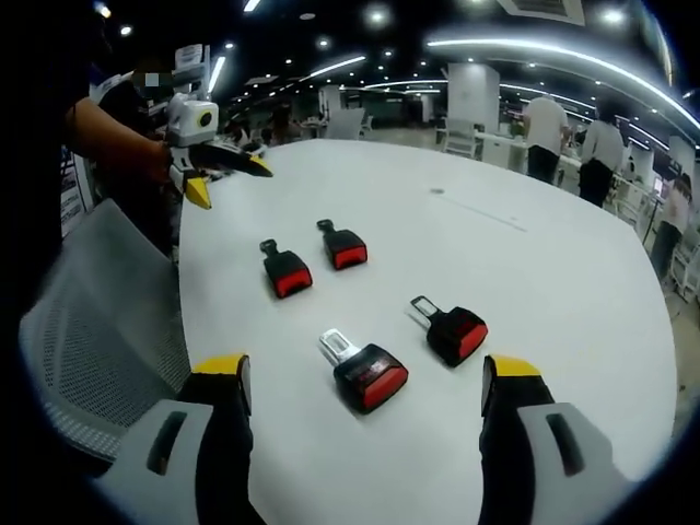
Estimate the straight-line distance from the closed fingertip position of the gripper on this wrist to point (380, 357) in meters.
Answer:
0.060

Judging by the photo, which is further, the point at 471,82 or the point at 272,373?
the point at 471,82

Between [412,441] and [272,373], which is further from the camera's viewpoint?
[272,373]

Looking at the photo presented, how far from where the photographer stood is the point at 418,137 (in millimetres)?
4887

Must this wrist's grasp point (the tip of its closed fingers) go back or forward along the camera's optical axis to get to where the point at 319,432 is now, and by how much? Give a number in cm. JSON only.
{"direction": "forward", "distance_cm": 2.5}

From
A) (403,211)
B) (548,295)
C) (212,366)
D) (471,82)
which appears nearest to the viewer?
(212,366)

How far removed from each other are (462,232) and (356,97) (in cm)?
679.0

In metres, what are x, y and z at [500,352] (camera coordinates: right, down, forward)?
(0.153, 0.098, 0.198)

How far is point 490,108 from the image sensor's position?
3901mm

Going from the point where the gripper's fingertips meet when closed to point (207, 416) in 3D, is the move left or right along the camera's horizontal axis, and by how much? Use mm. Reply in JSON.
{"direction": "left", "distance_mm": 56}

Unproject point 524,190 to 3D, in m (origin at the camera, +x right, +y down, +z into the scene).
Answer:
(0.622, -0.260, 0.666)

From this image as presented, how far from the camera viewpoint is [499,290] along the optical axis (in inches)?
10.85

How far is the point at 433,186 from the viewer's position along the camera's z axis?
2.117ft

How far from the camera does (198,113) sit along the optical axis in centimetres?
21.4

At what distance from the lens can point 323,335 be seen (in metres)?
0.238

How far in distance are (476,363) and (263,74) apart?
7.617 meters

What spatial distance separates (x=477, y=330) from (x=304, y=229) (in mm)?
357

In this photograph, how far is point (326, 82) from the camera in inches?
205.13

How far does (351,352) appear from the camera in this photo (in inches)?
8.51

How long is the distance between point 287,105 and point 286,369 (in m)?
7.135

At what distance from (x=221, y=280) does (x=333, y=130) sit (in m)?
1.836

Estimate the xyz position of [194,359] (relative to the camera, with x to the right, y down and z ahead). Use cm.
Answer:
(-18.9, 11.4, 20.2)

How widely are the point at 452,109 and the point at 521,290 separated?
239.29 inches

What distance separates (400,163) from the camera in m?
0.915

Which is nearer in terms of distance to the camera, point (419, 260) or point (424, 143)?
point (419, 260)

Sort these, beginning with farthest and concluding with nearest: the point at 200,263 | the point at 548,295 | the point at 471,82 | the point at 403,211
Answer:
the point at 471,82
the point at 403,211
the point at 200,263
the point at 548,295

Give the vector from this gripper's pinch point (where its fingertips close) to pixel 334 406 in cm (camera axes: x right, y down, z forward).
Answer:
(-2.4, 6.4, 4.6)
